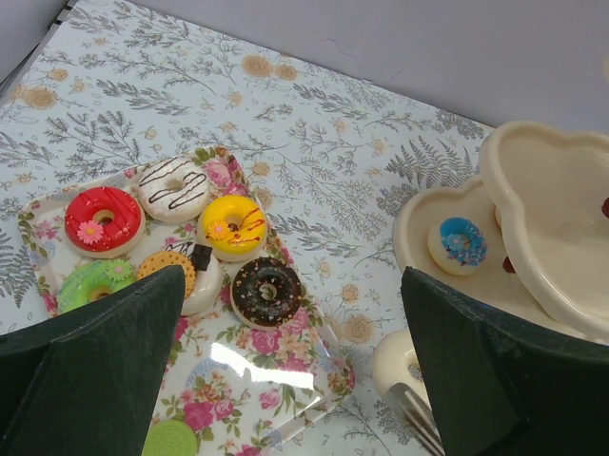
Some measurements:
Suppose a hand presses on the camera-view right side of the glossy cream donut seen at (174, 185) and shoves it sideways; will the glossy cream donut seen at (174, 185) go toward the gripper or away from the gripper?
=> away from the gripper
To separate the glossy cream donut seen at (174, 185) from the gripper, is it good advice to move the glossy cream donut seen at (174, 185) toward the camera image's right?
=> no
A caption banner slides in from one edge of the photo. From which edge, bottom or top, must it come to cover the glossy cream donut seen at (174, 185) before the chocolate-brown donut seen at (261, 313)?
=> top
